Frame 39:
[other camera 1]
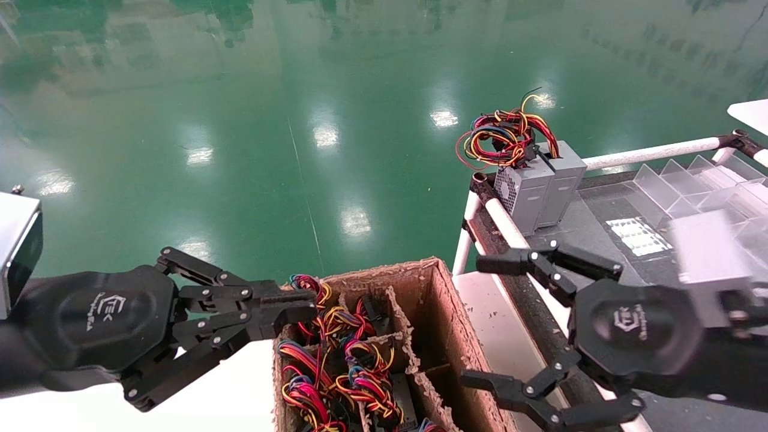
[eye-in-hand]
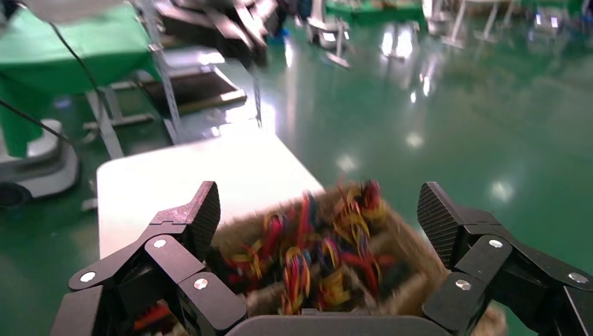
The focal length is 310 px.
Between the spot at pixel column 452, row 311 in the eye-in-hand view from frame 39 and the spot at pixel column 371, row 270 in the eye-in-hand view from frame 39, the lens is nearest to the spot at pixel column 452, row 311 in the eye-in-hand view from frame 39.
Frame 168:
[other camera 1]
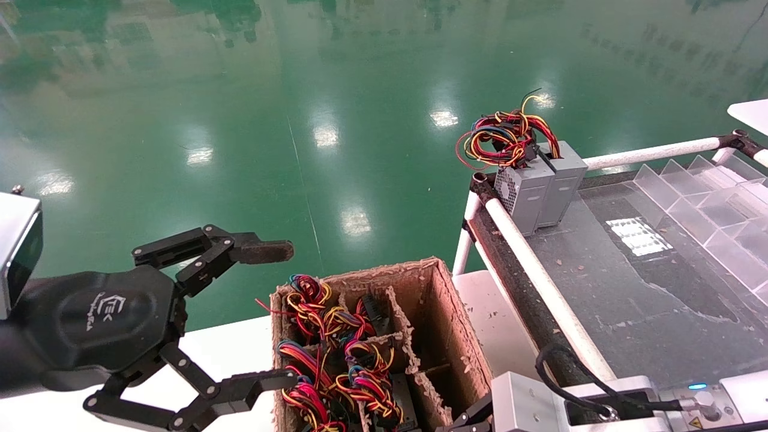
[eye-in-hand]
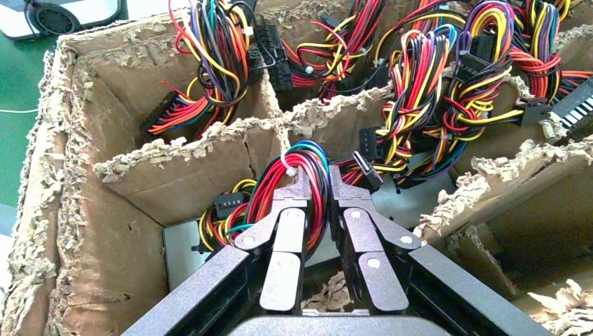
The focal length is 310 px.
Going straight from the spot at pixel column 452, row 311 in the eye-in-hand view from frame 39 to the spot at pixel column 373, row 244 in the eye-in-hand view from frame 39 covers 13.9 in.
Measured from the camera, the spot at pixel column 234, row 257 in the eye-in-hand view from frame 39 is 15.4 in away.
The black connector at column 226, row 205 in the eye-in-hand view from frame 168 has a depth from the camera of 7.9 in.
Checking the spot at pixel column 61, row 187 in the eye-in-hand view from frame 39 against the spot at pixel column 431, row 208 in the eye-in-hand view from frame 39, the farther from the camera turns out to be the spot at pixel column 61, row 187 in the eye-in-hand view from frame 39.
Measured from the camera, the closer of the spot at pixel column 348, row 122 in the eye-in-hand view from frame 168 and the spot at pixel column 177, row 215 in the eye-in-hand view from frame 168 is the spot at pixel column 348, row 122 in the eye-in-hand view from frame 168.
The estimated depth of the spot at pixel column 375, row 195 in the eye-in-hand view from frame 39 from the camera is 16.3 in.
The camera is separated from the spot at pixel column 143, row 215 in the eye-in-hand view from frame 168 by 9.0 in.
